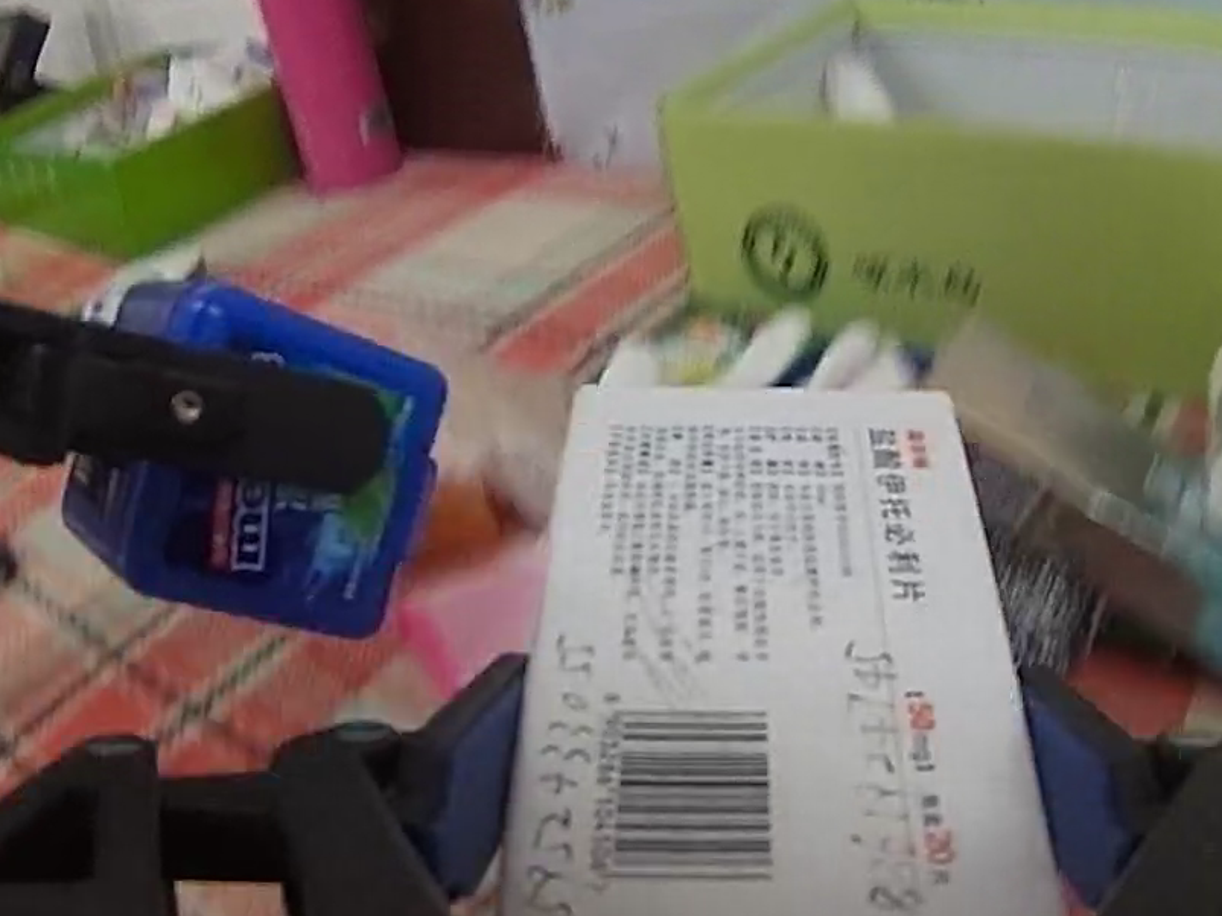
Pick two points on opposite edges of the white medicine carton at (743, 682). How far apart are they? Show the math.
Physical span ≈ 5.8 cm
Opposite edges: (527, 678), (1019, 688)
Span in pixels = √((1019 - 527)² + (688 - 678)²) = 492 px
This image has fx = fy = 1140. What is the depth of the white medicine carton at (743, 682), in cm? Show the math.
Depth = focal length · physical span / span in pixels = 1140 · 5.8 / 492 = 13.4 cm
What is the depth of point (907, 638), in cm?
13.6
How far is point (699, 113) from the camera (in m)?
0.39
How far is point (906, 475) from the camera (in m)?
0.16
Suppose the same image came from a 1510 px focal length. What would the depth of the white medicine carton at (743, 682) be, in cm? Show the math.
Depth = focal length · physical span / span in pixels = 1510 · 5.8 / 492 = 17.8 cm
